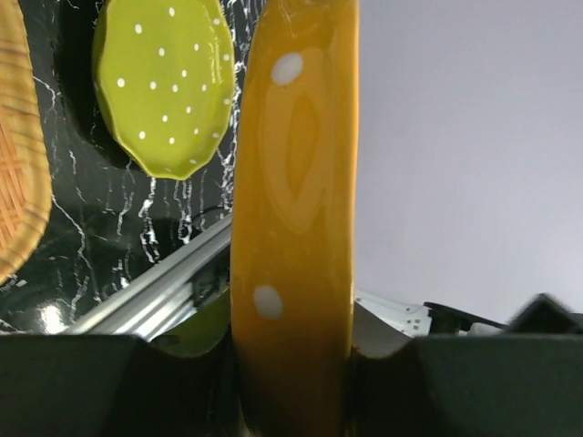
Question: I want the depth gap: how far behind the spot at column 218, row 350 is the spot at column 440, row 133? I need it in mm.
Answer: 600 mm

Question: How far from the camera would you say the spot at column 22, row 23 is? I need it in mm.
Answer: 197 mm

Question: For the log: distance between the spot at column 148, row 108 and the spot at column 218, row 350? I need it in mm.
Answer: 314 mm

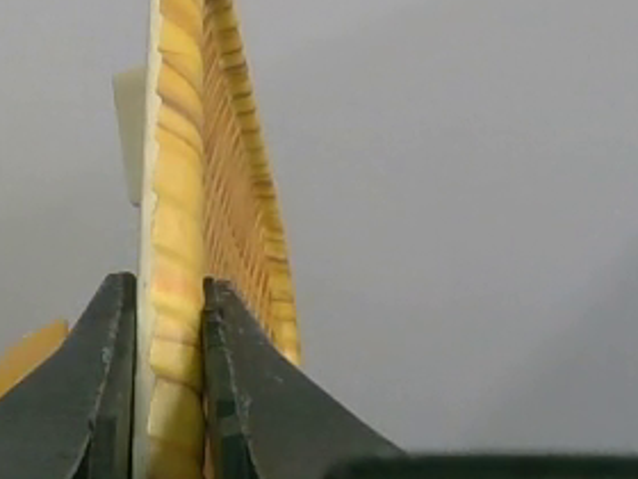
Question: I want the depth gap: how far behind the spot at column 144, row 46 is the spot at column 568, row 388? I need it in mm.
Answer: 181 mm

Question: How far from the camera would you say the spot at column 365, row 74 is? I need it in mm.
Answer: 506 mm

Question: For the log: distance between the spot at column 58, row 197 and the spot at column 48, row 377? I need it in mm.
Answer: 397 mm

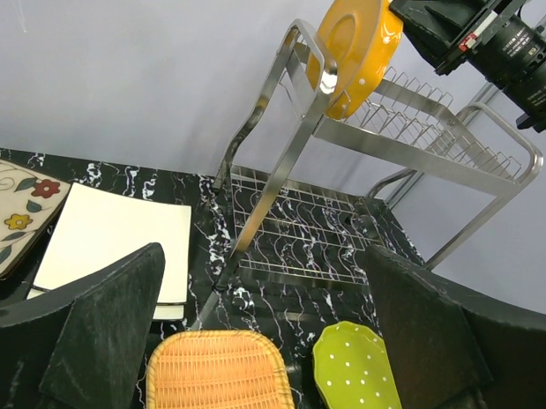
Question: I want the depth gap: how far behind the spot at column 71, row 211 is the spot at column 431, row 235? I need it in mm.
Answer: 414 mm

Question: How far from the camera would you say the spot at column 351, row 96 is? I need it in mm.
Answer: 412 mm

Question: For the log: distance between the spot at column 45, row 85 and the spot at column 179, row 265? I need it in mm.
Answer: 380 mm

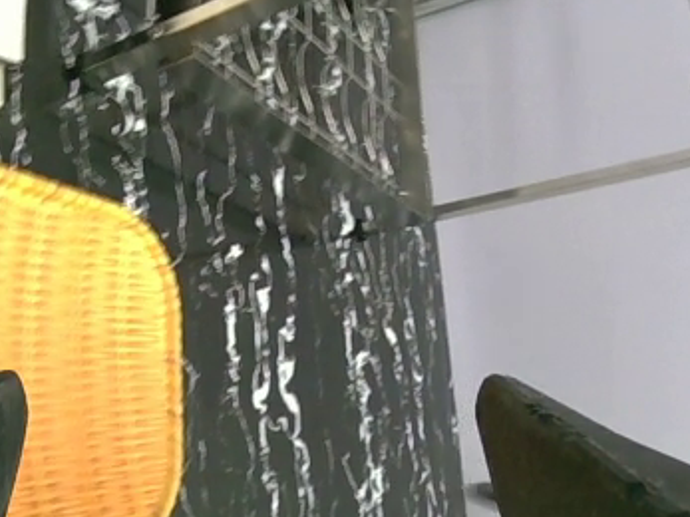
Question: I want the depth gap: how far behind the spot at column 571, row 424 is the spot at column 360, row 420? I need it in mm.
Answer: 618 mm

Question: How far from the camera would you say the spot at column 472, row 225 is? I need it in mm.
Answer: 1010 mm

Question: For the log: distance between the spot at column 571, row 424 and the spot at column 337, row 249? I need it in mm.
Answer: 628 mm

